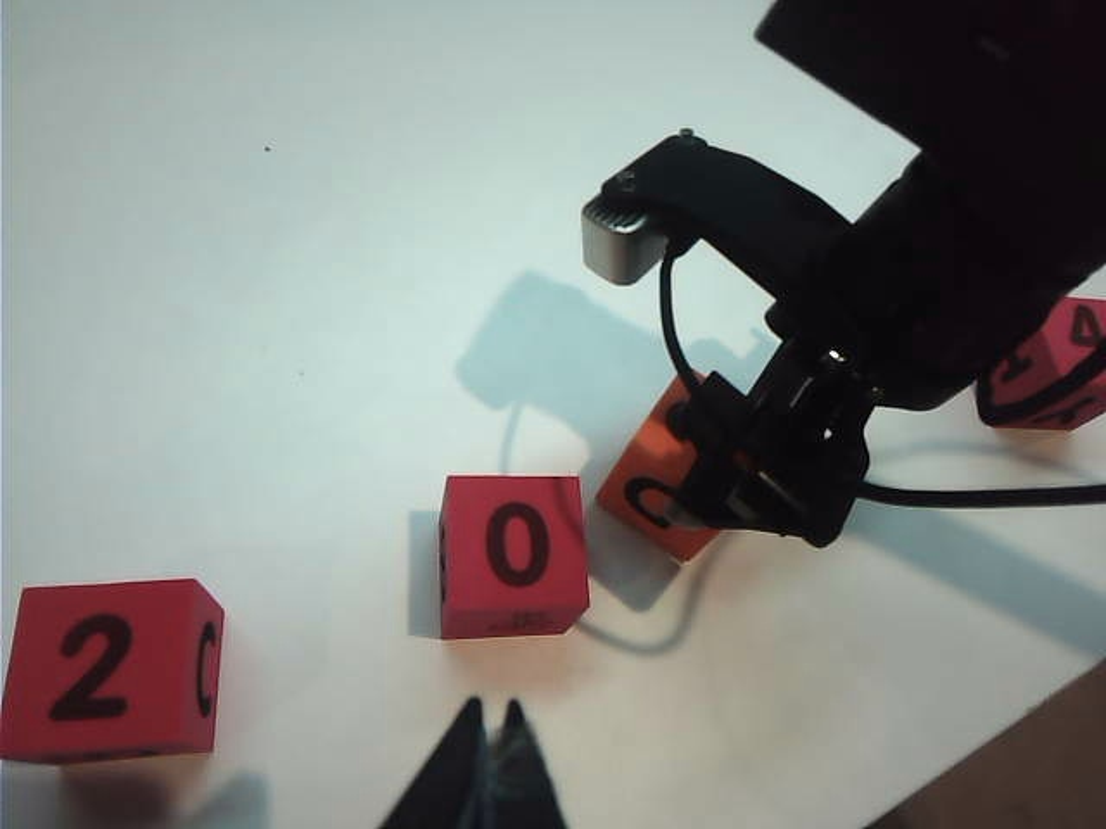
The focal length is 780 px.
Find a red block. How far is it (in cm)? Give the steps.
Pixel: (113, 665)
Endpoints: (106, 585), (115, 757)
Span in pixels = √((115 − 106)² + (757 − 585)²) = 172 px
True span ≈ 5.2 cm
Distance from the camera = focal length × true span / span in pixels = 780 × 5.2 / 172 = 23.6 cm
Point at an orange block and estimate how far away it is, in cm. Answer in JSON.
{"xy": [654, 453], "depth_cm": 30.3}
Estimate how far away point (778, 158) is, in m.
0.472
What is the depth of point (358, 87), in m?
0.434
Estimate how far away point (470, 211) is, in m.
0.410
